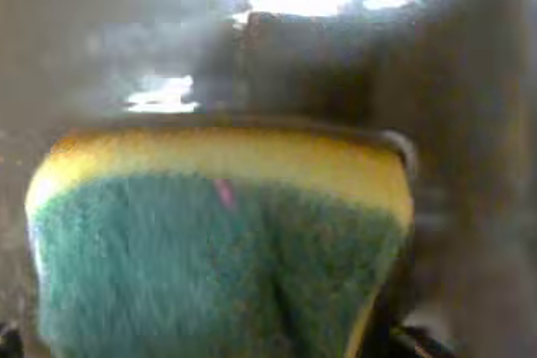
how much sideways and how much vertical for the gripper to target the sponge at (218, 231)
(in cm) 0.3 centimetres to the right and 3.2 centimetres up
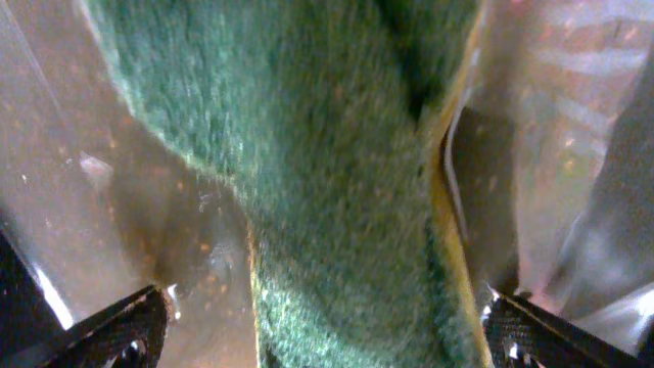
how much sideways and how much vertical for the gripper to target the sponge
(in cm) 0.9 centimetres to the left and 6.1 centimetres up
